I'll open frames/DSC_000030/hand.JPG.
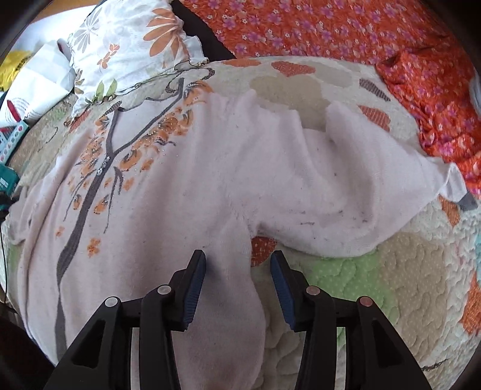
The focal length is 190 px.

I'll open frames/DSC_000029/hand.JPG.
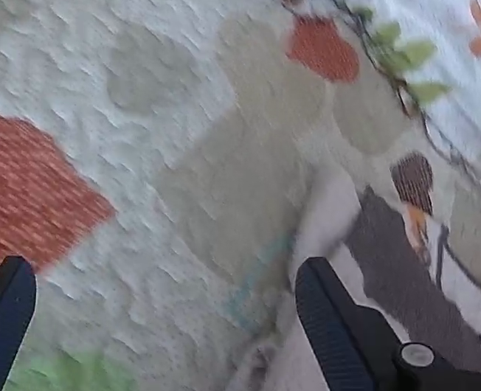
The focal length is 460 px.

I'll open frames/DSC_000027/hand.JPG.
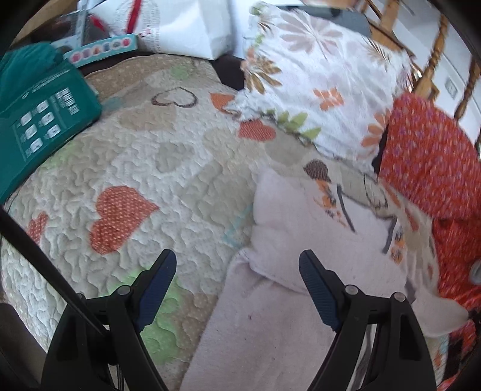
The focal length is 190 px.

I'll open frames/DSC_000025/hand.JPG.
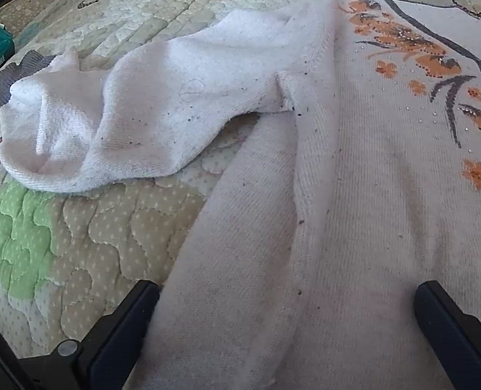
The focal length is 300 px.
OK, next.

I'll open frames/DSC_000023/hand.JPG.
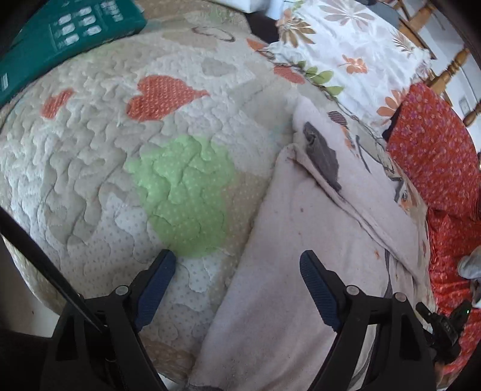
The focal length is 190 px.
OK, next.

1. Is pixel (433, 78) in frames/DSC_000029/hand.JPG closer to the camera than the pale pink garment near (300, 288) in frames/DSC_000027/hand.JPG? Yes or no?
No
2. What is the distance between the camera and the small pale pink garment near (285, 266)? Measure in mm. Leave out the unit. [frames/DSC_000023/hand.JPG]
140
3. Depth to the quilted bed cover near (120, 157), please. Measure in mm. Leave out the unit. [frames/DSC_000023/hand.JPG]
118
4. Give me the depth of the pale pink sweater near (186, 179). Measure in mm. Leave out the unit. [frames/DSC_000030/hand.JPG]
156
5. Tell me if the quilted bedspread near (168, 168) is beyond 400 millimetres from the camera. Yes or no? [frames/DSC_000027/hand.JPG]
No
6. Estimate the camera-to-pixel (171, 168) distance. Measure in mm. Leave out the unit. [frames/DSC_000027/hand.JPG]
252
